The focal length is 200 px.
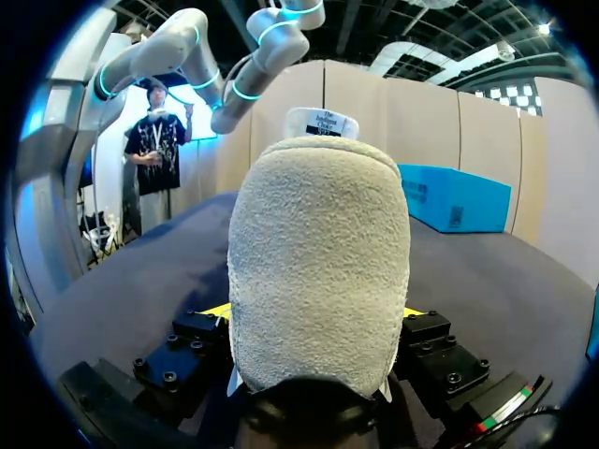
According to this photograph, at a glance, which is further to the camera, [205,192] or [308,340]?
[205,192]

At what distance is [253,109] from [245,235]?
81.60 inches

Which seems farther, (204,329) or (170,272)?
(170,272)

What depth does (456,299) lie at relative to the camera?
0.160m

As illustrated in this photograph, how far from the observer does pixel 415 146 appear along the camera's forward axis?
5.104 ft

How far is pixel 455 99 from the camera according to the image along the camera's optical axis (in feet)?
4.123

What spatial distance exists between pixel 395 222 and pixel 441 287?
0.608 feet

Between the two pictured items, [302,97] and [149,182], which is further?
[302,97]

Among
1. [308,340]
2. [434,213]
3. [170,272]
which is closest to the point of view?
[308,340]

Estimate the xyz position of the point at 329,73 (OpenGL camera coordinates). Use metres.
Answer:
(0.148, 1.360, -1.307)

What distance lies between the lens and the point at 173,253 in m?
0.242

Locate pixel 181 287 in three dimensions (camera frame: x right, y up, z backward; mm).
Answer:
(-141, -62, -171)

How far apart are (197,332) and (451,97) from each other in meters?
2.328

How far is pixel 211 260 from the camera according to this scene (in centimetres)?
23.3

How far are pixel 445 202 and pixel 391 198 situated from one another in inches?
15.30

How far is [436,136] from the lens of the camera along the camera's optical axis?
4.779 ft

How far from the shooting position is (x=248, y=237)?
2.48 inches

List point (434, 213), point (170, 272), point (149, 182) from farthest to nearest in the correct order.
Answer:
point (149, 182)
point (434, 213)
point (170, 272)

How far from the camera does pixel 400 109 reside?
1491mm

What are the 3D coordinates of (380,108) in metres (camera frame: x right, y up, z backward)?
(0.637, 1.152, -1.521)

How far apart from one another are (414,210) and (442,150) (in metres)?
1.573

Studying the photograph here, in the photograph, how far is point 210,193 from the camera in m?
1.781

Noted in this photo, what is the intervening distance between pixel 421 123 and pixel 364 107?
57.6 cm
